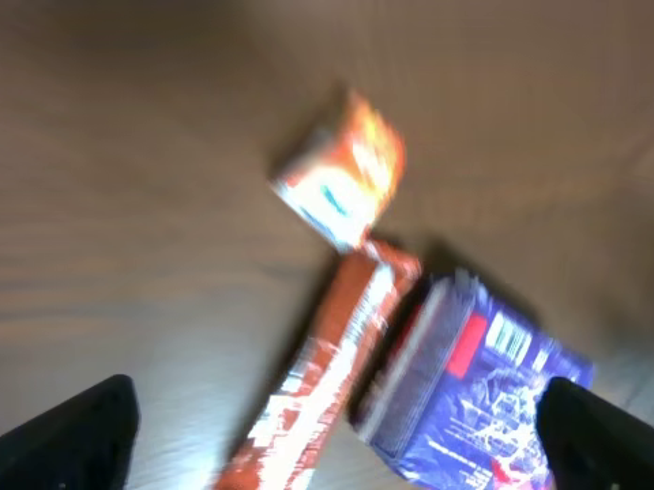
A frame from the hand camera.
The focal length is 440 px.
> Suppose the robot's fingers can barely span the barcode at (508,338). Would they span the packet at (335,184)?
no
> If the camera pans right, will the purple box at (447,410) drift toward the middle of the frame?
yes
> Which direction word would guide someone correctly about where the packet at (335,184) is relative to the barcode at (508,338), right or left?
left
> Would the claim 'the packet at (335,184) sits to the left of the barcode at (508,338) from the camera's view' be accurate?
yes
> Is the statement that the barcode at (508,338) outsizes the packet at (335,184) in real life untrue?
yes
